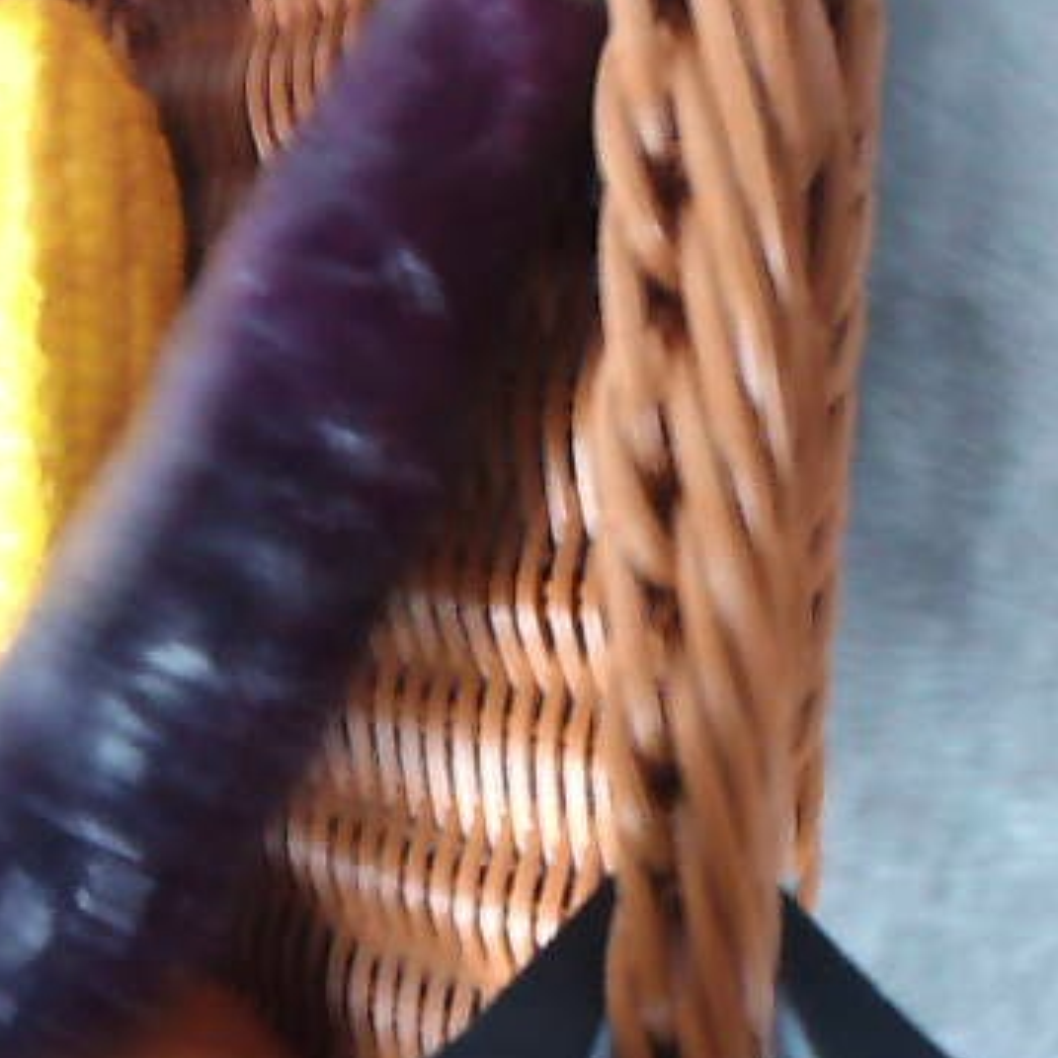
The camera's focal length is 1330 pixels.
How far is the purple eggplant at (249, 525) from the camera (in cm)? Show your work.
Real size: about 3.1 cm
Edge pixels: (122, 455), (387, 600)
Apparent size = sqrt((387 - 122)^2 + (600 - 455)^2) = 302 px
Distance from the camera = focal length * real size / apparent size = 1330 * 3.1 / 302 = 13.7 cm
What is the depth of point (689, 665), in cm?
9.6
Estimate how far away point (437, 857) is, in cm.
16.8
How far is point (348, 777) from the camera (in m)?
0.176
